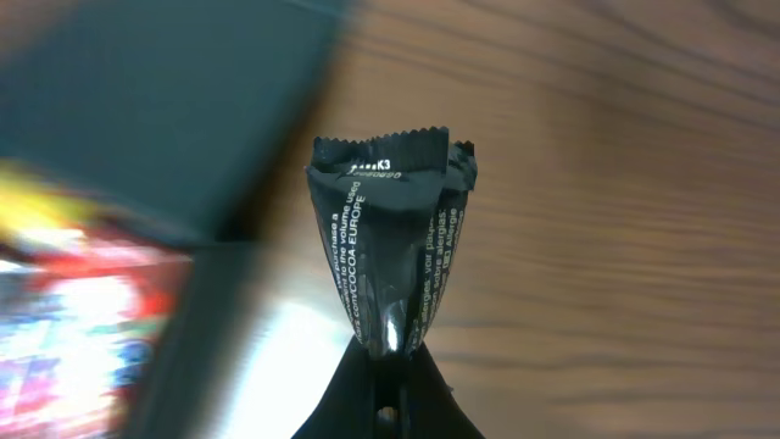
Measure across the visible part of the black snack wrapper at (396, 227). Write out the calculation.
Real size ≈ 4.6 cm
Edges: (388, 135), (407, 354)
Apparent size = √((407 − 388)² + (354 − 135)²) = 220 px
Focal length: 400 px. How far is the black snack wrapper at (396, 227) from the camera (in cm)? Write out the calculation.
Depth = focal length × real size ÷ apparent size = 400 × 4.6 ÷ 220 = 8.4 cm
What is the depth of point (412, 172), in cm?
8.4
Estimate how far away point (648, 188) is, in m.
0.239
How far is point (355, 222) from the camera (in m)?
0.080
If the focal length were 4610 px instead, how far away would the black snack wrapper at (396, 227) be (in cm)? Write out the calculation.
Depth = focal length × real size ÷ apparent size = 4610 × 4.6 ÷ 220 = 96.4 cm
